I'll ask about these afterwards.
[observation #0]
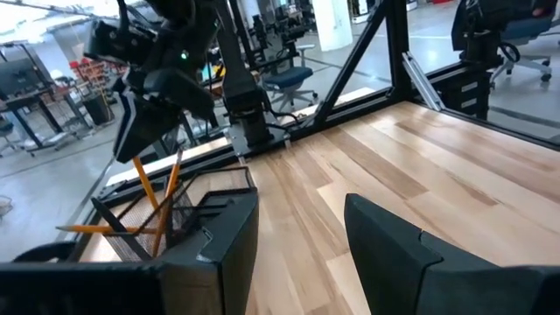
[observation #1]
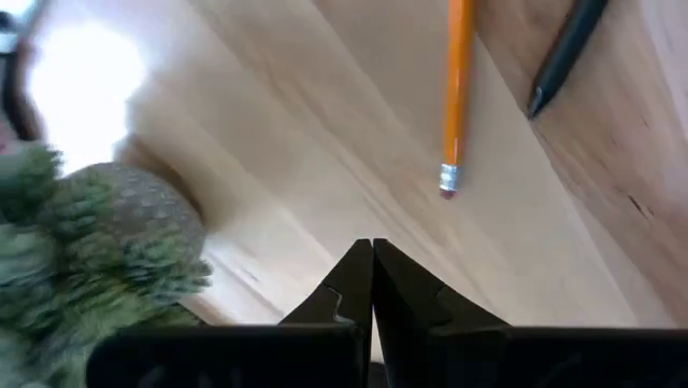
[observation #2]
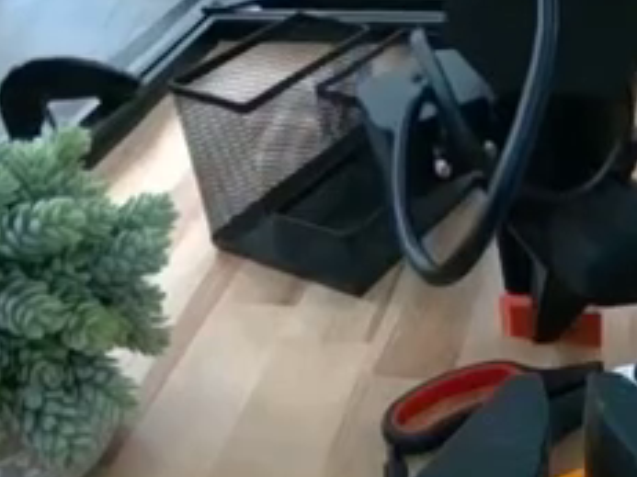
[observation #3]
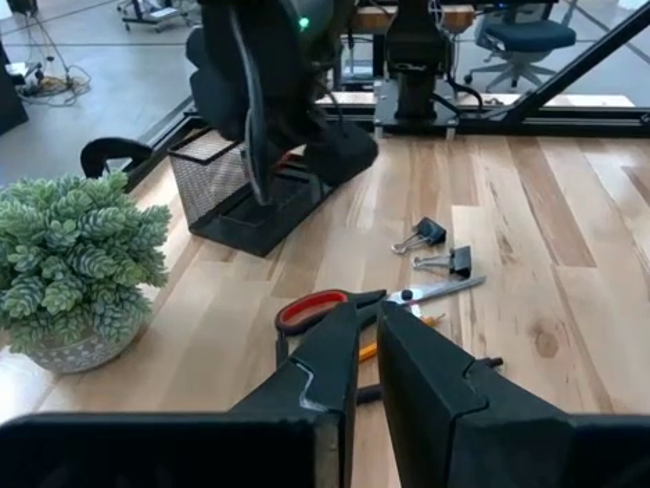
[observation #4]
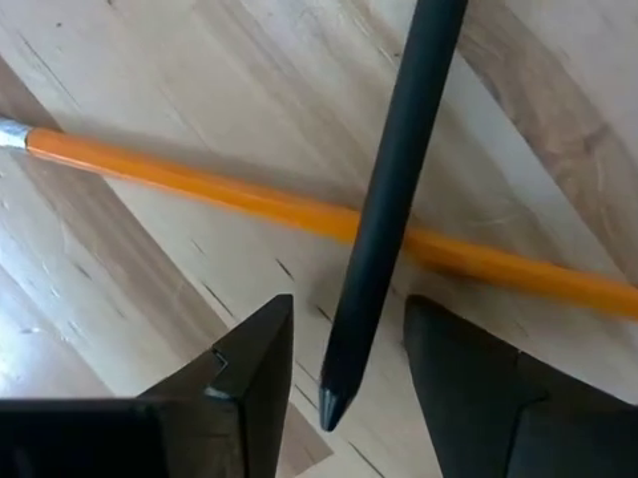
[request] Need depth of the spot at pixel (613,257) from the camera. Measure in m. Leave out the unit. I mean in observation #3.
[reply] 0.43
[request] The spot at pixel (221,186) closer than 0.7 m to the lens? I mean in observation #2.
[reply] yes
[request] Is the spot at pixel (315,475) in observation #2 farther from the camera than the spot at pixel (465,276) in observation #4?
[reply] yes
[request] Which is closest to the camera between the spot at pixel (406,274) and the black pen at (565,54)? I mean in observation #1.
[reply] spot at pixel (406,274)
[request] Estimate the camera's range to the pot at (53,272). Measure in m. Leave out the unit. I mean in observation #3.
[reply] 0.30
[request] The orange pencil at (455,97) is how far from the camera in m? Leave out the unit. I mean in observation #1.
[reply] 0.14
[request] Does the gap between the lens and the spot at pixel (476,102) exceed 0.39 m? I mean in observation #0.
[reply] yes
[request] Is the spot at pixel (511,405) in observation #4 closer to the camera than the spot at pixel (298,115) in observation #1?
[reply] yes
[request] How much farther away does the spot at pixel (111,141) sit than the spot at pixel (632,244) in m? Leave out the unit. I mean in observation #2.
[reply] 0.35
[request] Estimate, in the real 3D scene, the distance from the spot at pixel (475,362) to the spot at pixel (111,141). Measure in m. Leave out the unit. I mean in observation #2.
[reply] 0.33
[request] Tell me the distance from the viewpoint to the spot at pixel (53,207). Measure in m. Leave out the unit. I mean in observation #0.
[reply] 2.71
